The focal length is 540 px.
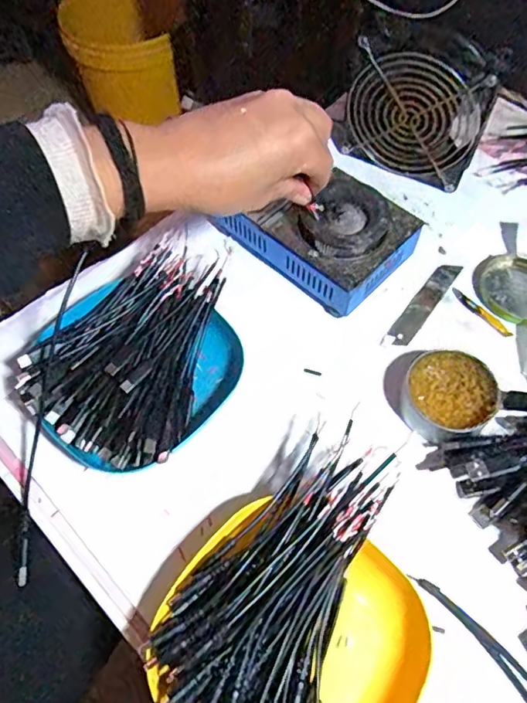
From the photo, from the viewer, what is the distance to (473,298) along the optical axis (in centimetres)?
44.5

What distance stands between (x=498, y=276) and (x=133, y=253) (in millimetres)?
310

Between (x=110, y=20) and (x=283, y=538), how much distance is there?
119.8cm

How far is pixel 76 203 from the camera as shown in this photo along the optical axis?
0.281 metres

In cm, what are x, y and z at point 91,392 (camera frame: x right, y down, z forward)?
(-11.7, 2.8, 36.9)

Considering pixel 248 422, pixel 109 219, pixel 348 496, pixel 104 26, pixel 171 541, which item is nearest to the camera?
pixel 109 219

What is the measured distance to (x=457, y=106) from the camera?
1.455ft

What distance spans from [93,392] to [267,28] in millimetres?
570

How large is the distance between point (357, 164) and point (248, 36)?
324mm

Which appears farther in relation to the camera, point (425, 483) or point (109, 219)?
point (425, 483)

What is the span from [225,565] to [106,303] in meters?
0.205

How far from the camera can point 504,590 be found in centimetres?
33.7

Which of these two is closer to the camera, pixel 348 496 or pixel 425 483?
pixel 348 496

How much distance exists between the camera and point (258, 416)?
39.1 cm

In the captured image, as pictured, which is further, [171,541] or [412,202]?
[412,202]

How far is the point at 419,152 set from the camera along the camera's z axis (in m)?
0.488

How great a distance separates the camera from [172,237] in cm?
41.8

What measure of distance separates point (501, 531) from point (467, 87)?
0.336 m

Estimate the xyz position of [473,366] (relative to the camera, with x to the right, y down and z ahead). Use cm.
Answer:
(14.9, 1.1, 38.5)

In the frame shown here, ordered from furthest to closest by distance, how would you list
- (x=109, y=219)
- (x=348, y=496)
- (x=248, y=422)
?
(x=248, y=422), (x=348, y=496), (x=109, y=219)

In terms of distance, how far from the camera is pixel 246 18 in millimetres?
698

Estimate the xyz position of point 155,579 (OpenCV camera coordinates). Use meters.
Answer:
(-0.068, 0.143, 0.339)

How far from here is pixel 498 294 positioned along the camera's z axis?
0.444m
